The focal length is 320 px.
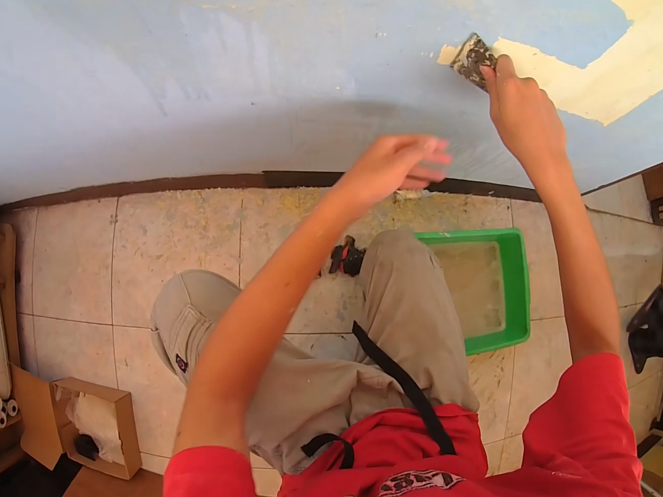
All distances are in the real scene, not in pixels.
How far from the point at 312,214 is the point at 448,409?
1.168 feet

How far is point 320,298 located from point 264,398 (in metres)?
0.42

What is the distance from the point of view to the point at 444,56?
1.049 ft

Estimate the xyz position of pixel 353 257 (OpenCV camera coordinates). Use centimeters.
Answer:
(5.2, 2.2, 76.0)

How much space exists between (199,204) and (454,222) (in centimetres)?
71.4

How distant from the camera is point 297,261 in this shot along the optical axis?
0.31 m

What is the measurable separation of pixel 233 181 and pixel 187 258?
23.4 centimetres

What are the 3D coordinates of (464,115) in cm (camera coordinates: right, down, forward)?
(21.3, -21.8, 44.7)

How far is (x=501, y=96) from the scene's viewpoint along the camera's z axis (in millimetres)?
270

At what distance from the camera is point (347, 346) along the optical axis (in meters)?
0.79

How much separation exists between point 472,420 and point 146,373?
0.82m

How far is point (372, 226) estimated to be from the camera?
832 millimetres

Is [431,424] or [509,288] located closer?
[431,424]

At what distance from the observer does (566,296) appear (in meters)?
0.29

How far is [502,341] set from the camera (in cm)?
71.8

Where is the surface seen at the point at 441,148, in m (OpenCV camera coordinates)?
(0.140, -0.131, 0.375)

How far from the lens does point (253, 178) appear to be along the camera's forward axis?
2.465ft

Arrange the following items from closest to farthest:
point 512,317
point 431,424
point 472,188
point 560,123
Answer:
point 560,123
point 431,424
point 512,317
point 472,188

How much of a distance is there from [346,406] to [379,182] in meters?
0.34

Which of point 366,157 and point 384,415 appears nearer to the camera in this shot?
point 366,157

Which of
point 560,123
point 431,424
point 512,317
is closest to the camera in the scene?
point 560,123

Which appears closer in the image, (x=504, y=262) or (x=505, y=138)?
(x=505, y=138)

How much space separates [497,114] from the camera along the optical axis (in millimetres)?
284
